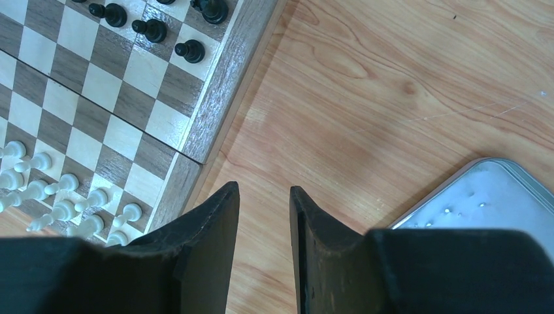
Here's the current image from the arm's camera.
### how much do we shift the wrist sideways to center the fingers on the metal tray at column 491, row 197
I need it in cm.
16.6 centimeters right.

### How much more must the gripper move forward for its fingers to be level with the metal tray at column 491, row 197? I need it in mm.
Approximately 26 millimeters.

